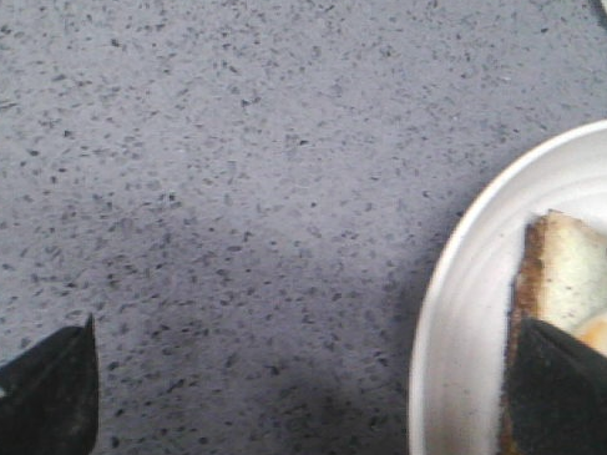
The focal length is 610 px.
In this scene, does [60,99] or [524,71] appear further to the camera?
[524,71]

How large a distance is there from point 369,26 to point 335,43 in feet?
0.050

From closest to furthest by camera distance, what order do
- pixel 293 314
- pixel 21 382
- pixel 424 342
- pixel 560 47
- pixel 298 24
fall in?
1. pixel 21 382
2. pixel 424 342
3. pixel 293 314
4. pixel 298 24
5. pixel 560 47

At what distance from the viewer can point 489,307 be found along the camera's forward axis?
0.633 ft

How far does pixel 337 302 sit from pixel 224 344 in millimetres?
36

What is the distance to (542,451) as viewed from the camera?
94mm

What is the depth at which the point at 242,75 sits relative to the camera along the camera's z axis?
20.0cm

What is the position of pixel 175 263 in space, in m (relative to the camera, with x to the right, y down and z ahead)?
(-0.037, 0.011, 0.178)

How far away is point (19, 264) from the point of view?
0.168 m

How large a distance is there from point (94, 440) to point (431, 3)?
0.623 ft

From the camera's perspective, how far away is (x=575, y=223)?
0.191 m

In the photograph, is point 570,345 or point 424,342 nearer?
point 570,345

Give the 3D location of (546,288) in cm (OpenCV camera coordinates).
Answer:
(7.2, 1.8, 18.2)

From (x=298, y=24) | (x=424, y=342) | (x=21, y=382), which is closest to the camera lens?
(x=21, y=382)

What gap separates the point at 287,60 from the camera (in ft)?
0.673

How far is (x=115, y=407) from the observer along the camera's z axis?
0.539ft

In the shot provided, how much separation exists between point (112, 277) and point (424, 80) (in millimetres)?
124

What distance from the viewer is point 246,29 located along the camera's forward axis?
205 mm

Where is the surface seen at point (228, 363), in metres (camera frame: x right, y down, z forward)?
(-0.021, 0.039, 0.174)

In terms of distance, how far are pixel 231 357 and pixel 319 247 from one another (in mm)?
43

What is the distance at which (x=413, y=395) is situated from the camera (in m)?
0.157

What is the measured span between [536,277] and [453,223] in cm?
3.2

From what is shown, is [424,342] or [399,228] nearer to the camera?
[424,342]
